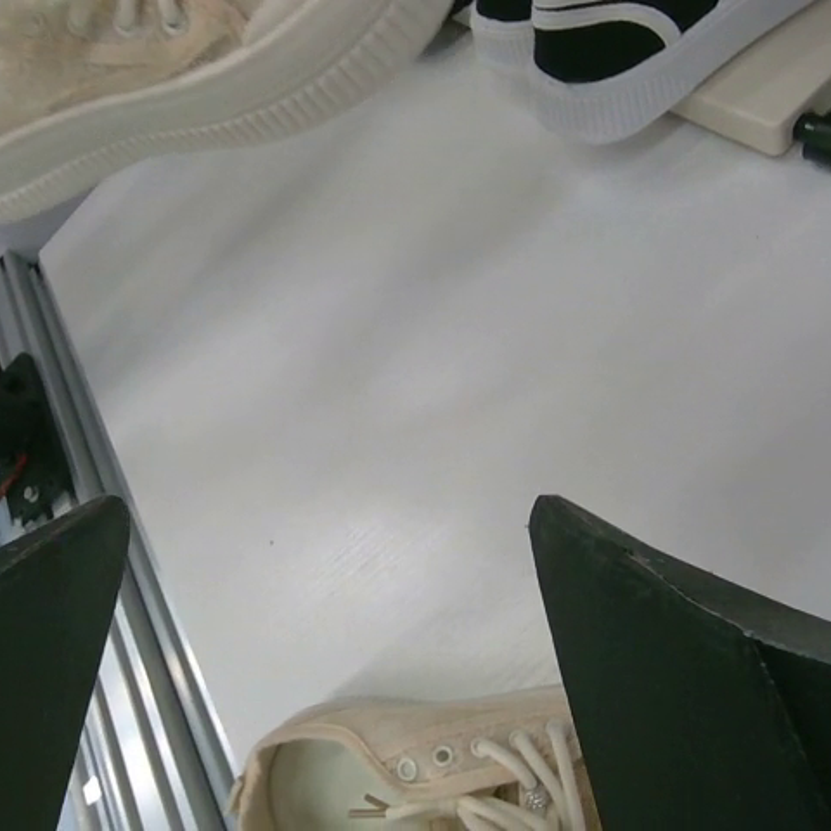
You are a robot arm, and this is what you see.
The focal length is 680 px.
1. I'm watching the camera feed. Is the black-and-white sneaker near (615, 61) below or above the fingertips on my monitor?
In the image, the black-and-white sneaker near (615, 61) is above the fingertips.
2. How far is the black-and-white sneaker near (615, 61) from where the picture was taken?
The depth is 34.6 cm.
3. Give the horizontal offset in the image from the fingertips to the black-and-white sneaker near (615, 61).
Probably 14.4 cm right.
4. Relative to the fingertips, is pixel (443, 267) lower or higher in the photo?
Pixel (443, 267) is higher in the photo.
